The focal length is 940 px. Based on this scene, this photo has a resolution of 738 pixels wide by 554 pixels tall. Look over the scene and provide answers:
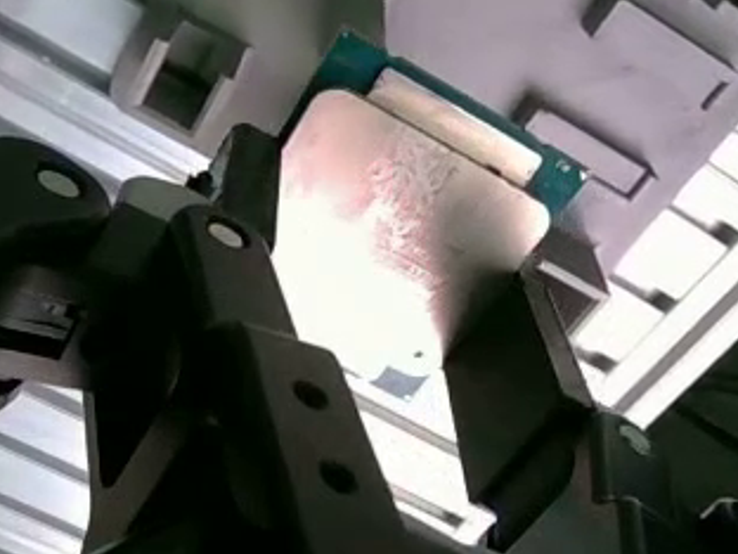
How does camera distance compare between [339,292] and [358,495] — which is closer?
[358,495]

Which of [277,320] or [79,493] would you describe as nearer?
[277,320]

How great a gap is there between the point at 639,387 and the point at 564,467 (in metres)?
0.336

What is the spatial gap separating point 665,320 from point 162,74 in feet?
0.802

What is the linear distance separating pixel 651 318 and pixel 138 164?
235 mm

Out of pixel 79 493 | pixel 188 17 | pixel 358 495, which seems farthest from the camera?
pixel 79 493

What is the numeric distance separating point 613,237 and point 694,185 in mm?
38

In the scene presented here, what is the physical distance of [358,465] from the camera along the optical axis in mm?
83

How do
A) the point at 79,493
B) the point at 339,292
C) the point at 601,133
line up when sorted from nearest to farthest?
the point at 339,292
the point at 601,133
the point at 79,493

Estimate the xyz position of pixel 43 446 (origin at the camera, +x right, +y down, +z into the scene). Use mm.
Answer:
(-165, 86, 463)

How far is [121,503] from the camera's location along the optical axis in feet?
0.324

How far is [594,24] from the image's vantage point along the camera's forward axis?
343 millimetres

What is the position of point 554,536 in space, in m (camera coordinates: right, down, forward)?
(0.022, 0.031, 0.113)

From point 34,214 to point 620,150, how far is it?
0.309m

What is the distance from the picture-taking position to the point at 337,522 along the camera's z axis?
76 mm

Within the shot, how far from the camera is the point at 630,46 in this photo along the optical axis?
13.61 inches

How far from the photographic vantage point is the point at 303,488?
7.7cm

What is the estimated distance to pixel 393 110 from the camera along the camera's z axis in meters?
0.143

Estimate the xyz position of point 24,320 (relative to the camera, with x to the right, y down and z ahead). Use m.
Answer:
(-0.040, 0.005, 0.106)

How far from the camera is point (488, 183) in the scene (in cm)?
14.8

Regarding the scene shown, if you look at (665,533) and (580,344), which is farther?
(580,344)

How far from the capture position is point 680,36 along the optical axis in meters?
0.344

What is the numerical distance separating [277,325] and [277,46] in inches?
10.68
